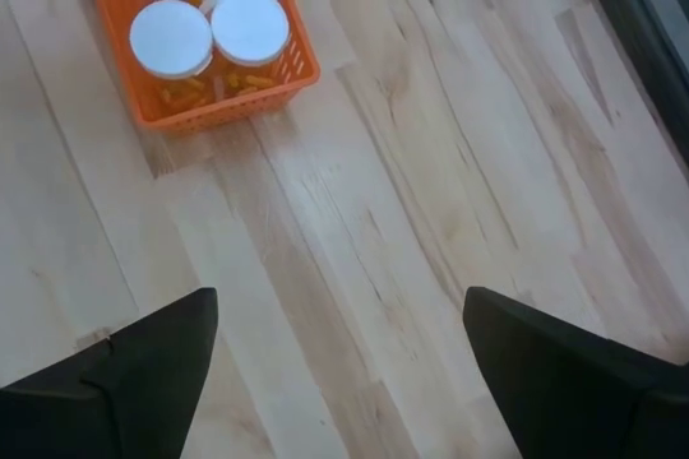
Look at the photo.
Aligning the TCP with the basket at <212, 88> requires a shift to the left.
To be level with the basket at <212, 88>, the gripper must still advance 8 inches.
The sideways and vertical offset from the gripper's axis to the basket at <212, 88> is 3 inches left and 2 inches up.
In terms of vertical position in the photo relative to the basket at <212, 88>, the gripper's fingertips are further down.
